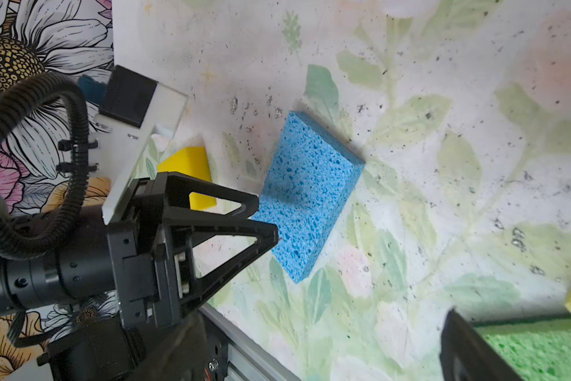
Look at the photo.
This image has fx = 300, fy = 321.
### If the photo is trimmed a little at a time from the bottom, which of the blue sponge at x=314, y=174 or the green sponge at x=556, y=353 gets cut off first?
The green sponge

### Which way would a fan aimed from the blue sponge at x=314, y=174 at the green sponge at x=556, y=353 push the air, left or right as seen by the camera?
Right

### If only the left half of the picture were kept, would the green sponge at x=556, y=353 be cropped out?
Yes

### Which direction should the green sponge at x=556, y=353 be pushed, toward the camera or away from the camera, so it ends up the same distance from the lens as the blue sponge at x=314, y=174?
Away from the camera

